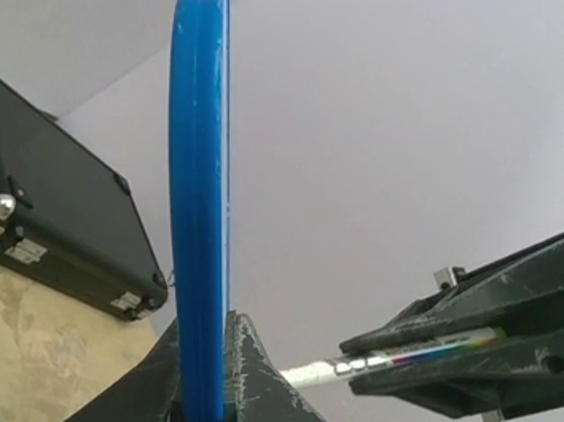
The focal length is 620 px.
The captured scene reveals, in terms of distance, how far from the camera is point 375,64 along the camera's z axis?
875 millimetres

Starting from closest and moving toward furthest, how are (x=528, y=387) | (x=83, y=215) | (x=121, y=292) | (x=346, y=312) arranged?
(x=528, y=387) → (x=83, y=215) → (x=121, y=292) → (x=346, y=312)

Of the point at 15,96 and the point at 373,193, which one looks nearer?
the point at 15,96

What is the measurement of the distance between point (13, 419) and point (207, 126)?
0.46 meters

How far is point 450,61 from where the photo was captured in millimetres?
855

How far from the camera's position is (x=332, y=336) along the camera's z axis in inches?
31.78

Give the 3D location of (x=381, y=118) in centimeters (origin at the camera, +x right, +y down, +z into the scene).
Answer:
(13.5, -12.5, 85.7)

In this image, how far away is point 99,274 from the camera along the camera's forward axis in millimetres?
628

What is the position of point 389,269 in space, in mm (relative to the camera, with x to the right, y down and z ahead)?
(139, 77, 812)

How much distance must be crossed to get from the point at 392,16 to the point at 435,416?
0.54 m

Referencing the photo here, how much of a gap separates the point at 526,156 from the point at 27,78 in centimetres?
66.6

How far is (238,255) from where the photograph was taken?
856mm

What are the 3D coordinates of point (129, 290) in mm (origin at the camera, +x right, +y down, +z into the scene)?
(-169, 88, 680)

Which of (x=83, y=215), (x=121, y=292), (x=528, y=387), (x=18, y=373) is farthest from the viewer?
(x=121, y=292)

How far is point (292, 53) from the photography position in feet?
2.96

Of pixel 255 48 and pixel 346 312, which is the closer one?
pixel 346 312

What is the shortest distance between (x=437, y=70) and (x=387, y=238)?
0.24 meters

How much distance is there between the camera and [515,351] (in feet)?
0.84

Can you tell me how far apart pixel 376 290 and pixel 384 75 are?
0.30 metres

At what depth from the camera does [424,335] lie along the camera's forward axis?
26.7cm

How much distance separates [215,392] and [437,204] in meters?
0.76

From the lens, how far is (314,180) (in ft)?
2.81

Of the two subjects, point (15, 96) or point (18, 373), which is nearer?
point (18, 373)
